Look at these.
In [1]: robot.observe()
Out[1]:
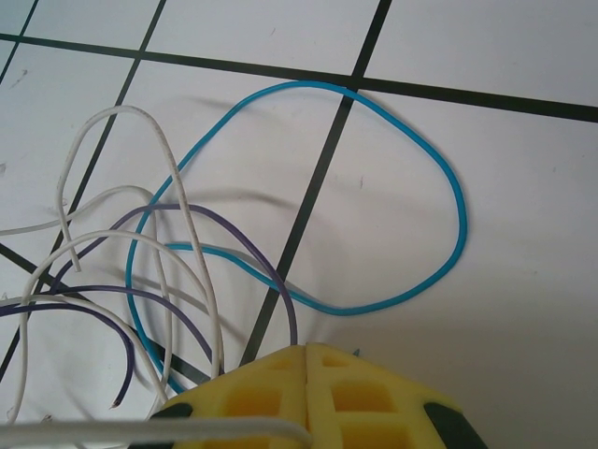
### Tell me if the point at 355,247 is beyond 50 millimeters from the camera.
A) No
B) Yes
B)

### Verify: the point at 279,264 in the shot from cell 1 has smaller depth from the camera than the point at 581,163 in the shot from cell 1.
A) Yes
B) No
B)

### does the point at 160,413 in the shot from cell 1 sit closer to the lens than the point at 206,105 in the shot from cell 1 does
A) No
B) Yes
B)

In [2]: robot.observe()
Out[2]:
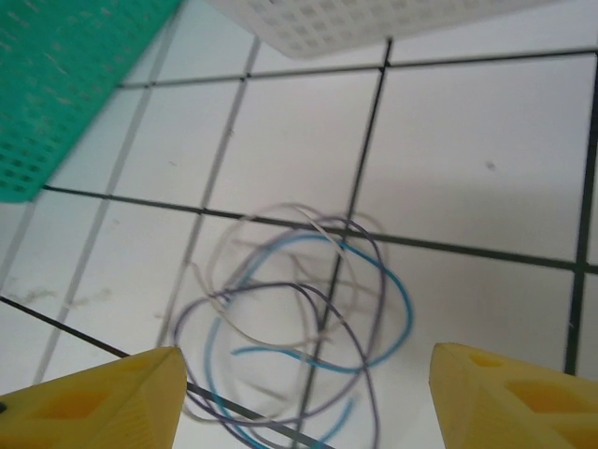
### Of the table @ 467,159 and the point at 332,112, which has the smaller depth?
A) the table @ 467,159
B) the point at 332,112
A)

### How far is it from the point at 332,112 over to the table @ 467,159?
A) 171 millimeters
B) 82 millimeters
B)

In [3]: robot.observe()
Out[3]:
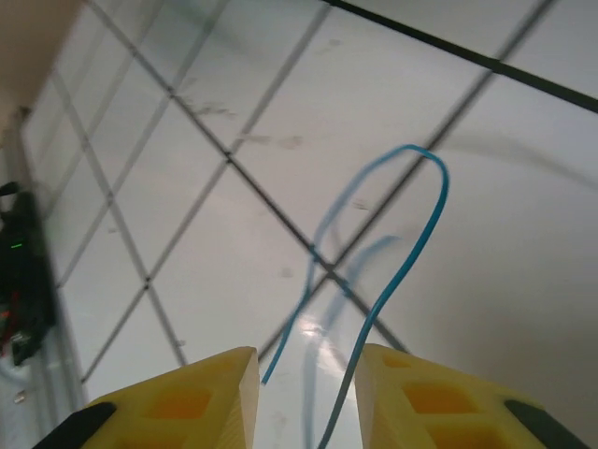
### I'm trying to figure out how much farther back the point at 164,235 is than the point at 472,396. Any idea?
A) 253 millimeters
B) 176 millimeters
B)

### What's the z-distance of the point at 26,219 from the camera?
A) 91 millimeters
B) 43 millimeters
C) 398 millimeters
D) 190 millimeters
C)

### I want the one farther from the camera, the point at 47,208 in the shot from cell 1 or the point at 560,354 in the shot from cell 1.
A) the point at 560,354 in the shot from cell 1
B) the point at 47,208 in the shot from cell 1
B)

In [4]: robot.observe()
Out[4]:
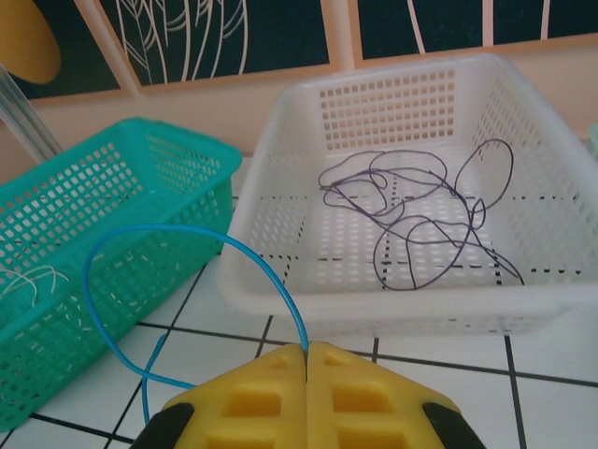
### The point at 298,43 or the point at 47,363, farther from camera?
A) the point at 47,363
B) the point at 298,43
B)

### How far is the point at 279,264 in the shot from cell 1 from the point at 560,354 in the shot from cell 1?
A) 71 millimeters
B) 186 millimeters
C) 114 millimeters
A)

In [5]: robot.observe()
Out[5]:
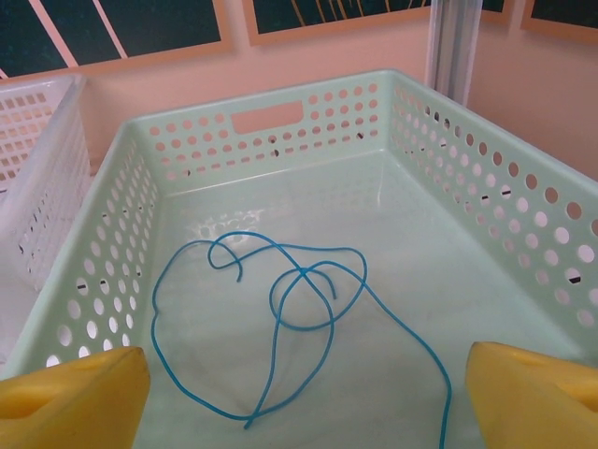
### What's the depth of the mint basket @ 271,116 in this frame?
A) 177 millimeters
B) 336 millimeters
B)

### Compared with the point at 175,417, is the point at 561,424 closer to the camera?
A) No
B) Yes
B)

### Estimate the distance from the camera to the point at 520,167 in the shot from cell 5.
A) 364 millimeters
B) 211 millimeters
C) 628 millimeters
B)

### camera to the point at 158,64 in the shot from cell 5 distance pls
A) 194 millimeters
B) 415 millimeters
B)

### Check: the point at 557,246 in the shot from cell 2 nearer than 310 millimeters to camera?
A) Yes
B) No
A)

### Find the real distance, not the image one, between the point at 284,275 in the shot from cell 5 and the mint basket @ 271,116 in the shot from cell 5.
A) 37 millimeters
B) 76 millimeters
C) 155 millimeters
C)

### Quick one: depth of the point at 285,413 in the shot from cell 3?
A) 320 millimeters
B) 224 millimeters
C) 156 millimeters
C)

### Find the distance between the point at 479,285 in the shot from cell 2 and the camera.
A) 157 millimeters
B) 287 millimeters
A)

